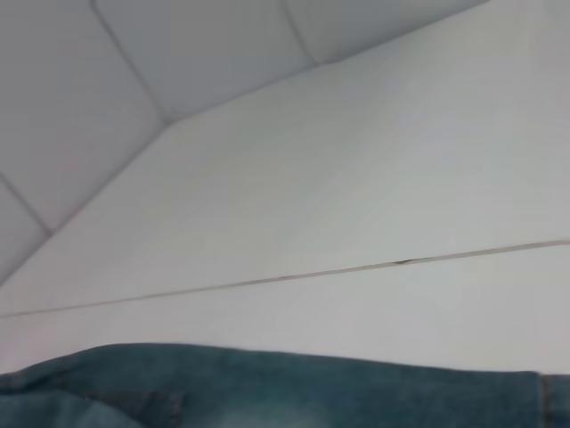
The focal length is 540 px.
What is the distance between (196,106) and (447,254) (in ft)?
2.54

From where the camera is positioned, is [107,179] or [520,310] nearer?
[520,310]

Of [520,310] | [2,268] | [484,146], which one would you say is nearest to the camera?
[520,310]

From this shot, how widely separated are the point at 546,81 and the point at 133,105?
0.76m

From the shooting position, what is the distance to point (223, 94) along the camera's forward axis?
3.333 feet

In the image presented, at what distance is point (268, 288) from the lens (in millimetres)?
453

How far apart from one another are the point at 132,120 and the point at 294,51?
34.2 centimetres

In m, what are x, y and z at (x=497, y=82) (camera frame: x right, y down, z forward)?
(0.212, -0.137, 0.560)

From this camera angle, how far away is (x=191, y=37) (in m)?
0.96

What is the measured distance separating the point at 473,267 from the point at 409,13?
581 mm

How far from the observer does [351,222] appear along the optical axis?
473mm

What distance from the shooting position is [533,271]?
1.077ft

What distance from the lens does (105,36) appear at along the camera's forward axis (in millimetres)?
999

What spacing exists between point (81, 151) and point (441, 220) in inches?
28.52

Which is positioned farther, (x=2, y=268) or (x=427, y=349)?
(x=2, y=268)

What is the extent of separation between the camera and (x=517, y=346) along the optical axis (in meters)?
0.29

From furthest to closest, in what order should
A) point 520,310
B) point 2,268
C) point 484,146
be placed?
1. point 2,268
2. point 484,146
3. point 520,310

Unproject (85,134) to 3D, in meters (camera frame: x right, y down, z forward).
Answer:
(-0.359, -0.142, 0.954)

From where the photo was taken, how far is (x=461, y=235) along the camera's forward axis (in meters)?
0.39

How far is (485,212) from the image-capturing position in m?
0.40

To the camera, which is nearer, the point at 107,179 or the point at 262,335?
the point at 262,335

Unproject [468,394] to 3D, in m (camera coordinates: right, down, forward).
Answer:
(0.089, 0.090, 0.274)

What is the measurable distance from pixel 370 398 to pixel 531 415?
0.08 m
